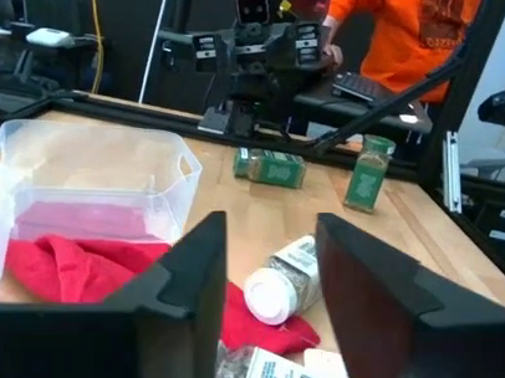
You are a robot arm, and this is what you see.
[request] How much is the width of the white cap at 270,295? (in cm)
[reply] ~4.5 cm
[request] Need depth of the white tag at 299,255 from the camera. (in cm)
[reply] ~36.6 cm
